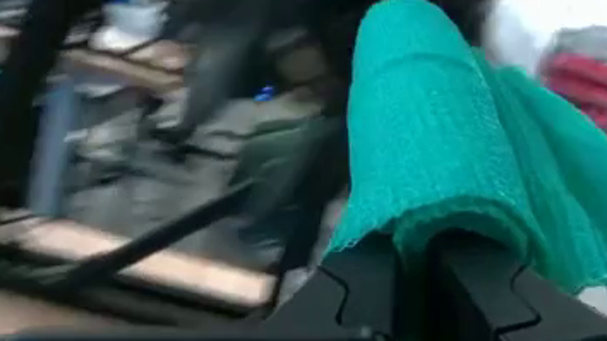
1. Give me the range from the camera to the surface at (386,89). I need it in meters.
0.115 meters
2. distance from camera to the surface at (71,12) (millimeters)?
506 millimeters
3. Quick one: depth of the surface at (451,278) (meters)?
0.074 meters
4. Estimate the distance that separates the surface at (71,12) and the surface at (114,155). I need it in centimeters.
273.8 centimeters
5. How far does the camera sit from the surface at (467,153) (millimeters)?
92 millimeters
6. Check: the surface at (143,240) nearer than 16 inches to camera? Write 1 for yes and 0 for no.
0
